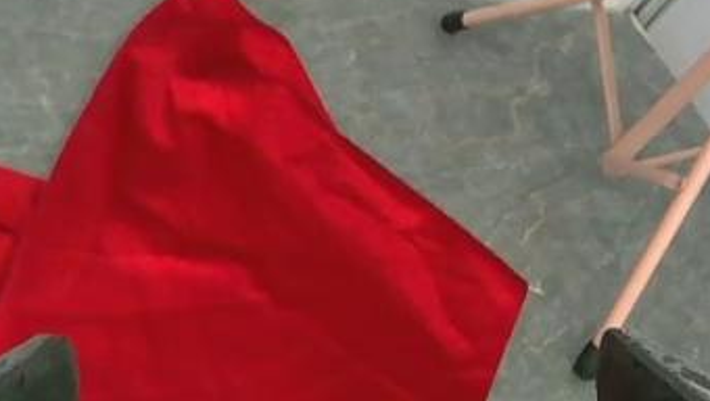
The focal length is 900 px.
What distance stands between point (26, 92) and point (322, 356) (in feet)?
0.889

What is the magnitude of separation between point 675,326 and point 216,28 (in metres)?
0.450

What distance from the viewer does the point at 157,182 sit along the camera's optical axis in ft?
1.960

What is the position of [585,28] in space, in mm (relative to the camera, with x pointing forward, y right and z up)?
(993, 250, 186)

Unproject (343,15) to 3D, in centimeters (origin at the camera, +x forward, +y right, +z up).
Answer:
(81.9, -1.1, 16.5)

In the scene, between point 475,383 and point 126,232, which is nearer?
point 126,232

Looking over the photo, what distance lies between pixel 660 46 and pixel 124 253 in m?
0.745

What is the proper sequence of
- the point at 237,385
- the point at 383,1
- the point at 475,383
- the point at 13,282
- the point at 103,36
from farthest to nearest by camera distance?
the point at 383,1 > the point at 103,36 > the point at 475,383 > the point at 237,385 > the point at 13,282

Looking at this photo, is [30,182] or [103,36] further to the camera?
[103,36]

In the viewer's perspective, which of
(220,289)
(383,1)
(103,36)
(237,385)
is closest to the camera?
(237,385)

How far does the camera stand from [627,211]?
0.825m

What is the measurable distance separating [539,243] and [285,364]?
272 millimetres

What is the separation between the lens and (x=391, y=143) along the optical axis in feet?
2.438

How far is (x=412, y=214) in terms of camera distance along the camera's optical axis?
67.4 cm

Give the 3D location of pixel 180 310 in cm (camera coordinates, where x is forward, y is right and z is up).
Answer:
(56.3, -11.0, -6.9)

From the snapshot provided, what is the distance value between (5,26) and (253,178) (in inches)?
8.25

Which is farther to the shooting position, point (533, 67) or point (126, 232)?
point (533, 67)

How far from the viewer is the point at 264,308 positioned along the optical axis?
0.592 meters

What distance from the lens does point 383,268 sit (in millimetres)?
643

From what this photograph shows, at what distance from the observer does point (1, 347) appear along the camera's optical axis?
48.9cm

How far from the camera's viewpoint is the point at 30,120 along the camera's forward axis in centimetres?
60.5

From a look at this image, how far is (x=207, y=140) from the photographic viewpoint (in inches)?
25.06

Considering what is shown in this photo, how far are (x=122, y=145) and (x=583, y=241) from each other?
1.298 ft
